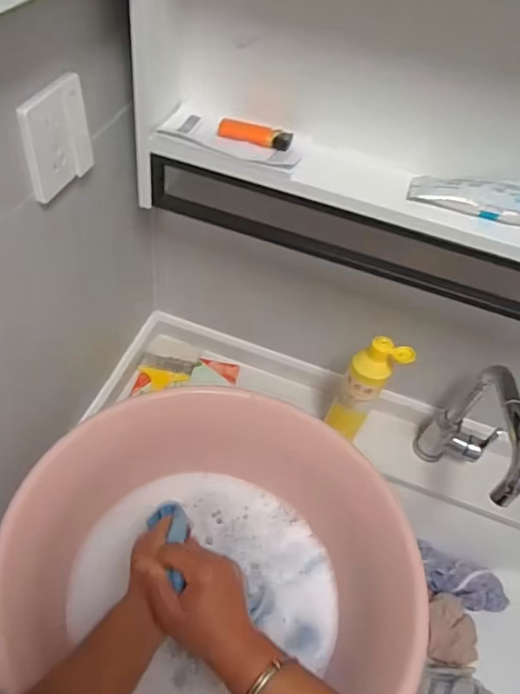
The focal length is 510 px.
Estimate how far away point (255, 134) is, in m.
0.549
